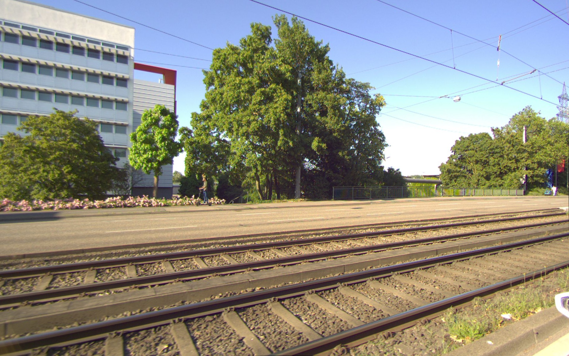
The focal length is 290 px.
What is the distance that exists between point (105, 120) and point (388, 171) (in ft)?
133

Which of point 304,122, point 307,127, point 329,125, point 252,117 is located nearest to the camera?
point 252,117

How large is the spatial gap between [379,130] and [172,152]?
84.1 ft

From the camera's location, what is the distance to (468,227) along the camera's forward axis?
11.1 m

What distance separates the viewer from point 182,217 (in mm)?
13339

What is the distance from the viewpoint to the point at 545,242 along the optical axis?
8787 mm

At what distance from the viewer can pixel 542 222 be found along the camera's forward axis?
1262 cm

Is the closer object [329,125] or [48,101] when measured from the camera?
[329,125]

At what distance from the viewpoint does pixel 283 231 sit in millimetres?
9052

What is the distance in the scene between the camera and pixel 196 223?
36.7 ft

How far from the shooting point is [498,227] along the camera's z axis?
10.8 meters

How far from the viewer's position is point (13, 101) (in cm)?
3827

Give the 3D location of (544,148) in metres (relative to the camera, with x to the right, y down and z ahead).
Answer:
(43.72, -5.20, 49.44)

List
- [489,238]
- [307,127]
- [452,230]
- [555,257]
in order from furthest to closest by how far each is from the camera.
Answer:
[307,127] > [452,230] > [489,238] > [555,257]

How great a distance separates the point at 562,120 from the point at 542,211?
4811 centimetres

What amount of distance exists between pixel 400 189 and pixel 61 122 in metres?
34.9

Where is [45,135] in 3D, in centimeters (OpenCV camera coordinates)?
(-2129, -380, 2575)

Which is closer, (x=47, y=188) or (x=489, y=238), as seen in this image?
(x=489, y=238)

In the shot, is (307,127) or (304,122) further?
(304,122)

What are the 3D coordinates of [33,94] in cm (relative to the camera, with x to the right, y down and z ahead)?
(-3403, -1104, 3921)

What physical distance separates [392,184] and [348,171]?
8.86 meters

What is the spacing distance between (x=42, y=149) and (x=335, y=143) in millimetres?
26370

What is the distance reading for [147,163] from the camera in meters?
19.4
